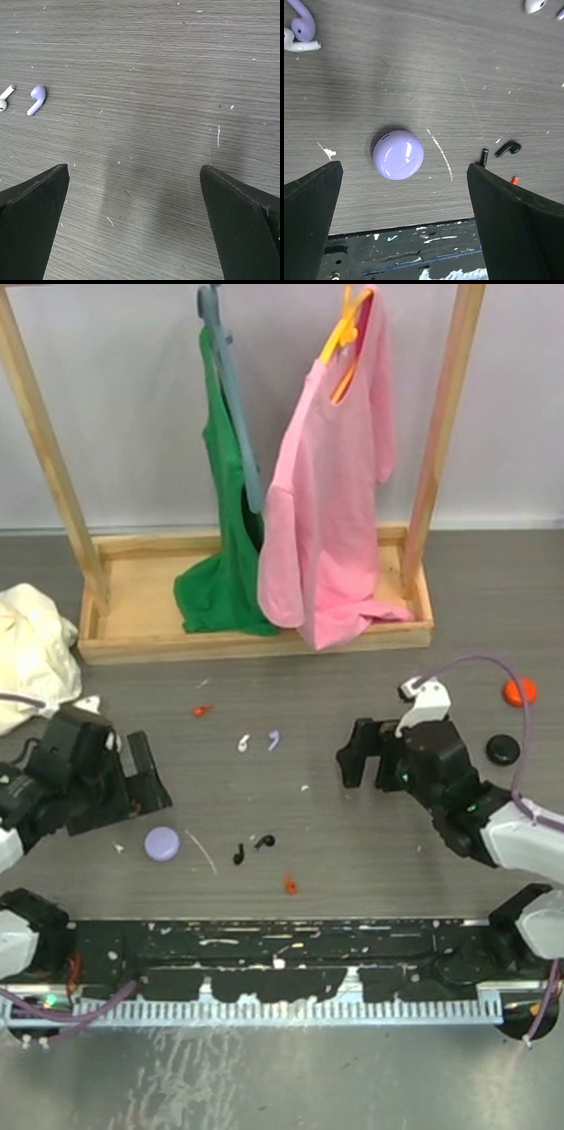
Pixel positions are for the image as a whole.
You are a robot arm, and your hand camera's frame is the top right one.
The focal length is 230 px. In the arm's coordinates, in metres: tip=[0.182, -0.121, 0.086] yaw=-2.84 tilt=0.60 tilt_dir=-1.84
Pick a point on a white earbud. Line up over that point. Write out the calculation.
White earbud: pixel (288, 41)
Spot straight below the gripper: (376, 130)
Offset right in the image ≈ -0.063 m
Offset up in the image ≈ 0.075 m
Image right, in the arm's axes = (cos(yaw), sin(yaw)) = (cos(-2.84), sin(-2.84)) = (-0.955, -0.297)
Image up, in the arm's axes = (-sin(yaw), cos(yaw)) = (0.297, -0.955)
Move = offset right × image right + offset up × image up = -0.063 × (-0.955, -0.297) + 0.075 × (0.297, -0.955) = (0.082, -0.053) m
New position = tip + move = (0.182, -0.121) + (0.082, -0.053) = (0.264, -0.174) m
Length of the move = √(0.082² + (-0.053)²) = 0.098 m
Lined up before the move (within 0.02 m)? 0.098 ≥ 0.02, so no
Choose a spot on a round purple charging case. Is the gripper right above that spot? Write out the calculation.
Round purple charging case: pixel (397, 154)
Spot straight below the gripper: (376, 130)
Offset right in the image ≈ 0.014 m
Offset up in the image ≈ -0.018 m
Image right, in the arm's axes = (cos(yaw), sin(yaw)) = (cos(-2.84), sin(-2.84)) = (-0.955, -0.297)
Image up, in the arm's axes = (-sin(yaw), cos(yaw)) = (0.297, -0.955)
Move = offset right × image right + offset up × image up = 0.014 × (-0.955, -0.297) + (-0.018) × (0.297, -0.955) = (-0.019, 0.013) m
New position = tip + move = (0.182, -0.121) + (-0.019, 0.013) = (0.163, -0.108) m
Length of the move = √((-0.019)² + 0.013²) = 0.023 m
Lined up (within 0.02 m)? 0.023 ≥ 0.02, so no
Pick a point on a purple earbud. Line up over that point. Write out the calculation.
Purple earbud: pixel (302, 25)
Spot straight below the gripper: (376, 130)
Offset right in the image ≈ -0.052 m
Offset up in the image ≈ 0.085 m
Image right, in the arm's axes = (cos(yaw), sin(yaw)) = (cos(-2.84), sin(-2.84)) = (-0.955, -0.297)
Image up, in the arm's axes = (-sin(yaw), cos(yaw)) = (0.297, -0.955)
Move = offset right × image right + offset up × image up = -0.052 × (-0.955, -0.297) + 0.085 × (0.297, -0.955) = (0.075, -0.066) m
New position = tip + move = (0.182, -0.121) + (0.075, -0.066) = (0.257, -0.187) m
Length of the move = √(0.075² + (-0.066)²) = 0.100 m
Lined up before the move (within 0.02 m)? 0.100 ≥ 0.02, so no
